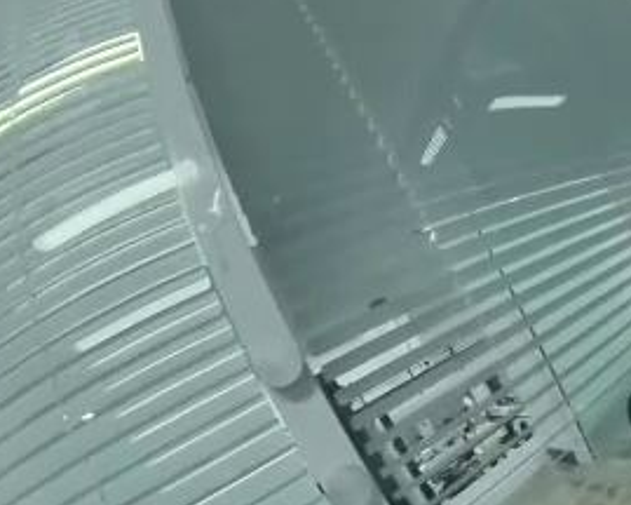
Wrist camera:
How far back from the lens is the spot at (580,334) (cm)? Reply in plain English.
The spot at (580,334) sits 26.7 cm from the camera.
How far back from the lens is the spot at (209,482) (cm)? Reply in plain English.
The spot at (209,482) sits 22.0 cm from the camera.
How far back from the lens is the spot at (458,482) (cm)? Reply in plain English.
The spot at (458,482) sits 20.7 cm from the camera.
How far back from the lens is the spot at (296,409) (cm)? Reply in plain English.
The spot at (296,409) sits 21.6 cm from the camera.
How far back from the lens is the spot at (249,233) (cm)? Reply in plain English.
The spot at (249,233) sits 27.6 cm from the camera.
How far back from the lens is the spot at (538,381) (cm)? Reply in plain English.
The spot at (538,381) sits 24.6 cm from the camera.
